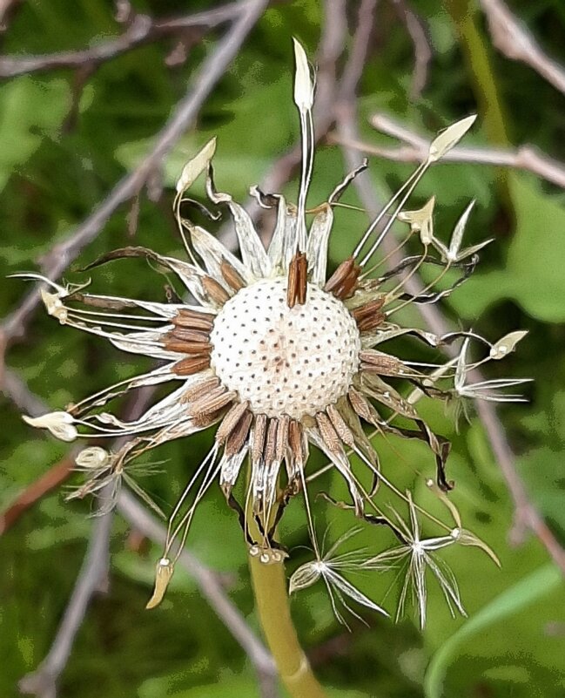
the dimpled seed head center width estimate: 1.1 centimetres
the dimpled seed head center observed depth: 9.9 centimetres
